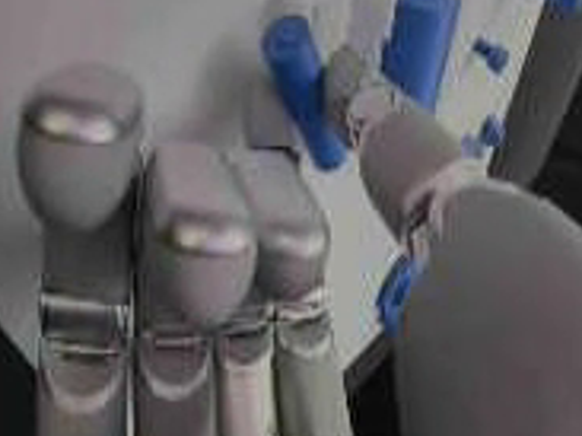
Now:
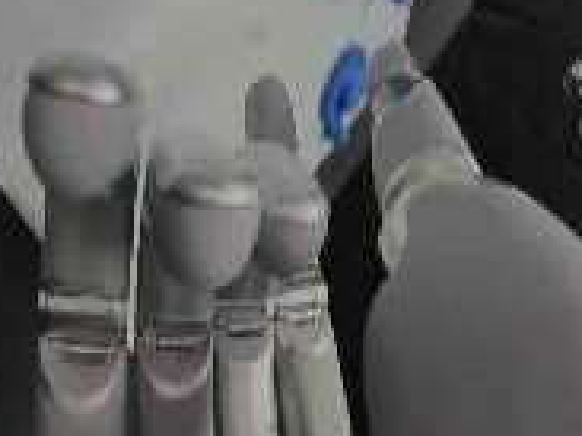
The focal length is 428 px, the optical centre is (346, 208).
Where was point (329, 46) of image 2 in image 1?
[386, 260]
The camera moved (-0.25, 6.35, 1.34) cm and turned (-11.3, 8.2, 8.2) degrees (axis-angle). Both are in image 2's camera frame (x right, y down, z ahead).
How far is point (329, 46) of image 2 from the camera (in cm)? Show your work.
Same point in image 1: (386, 260)
Lens distortion: too large to triangulate
Depth ≈ 32.2 cm
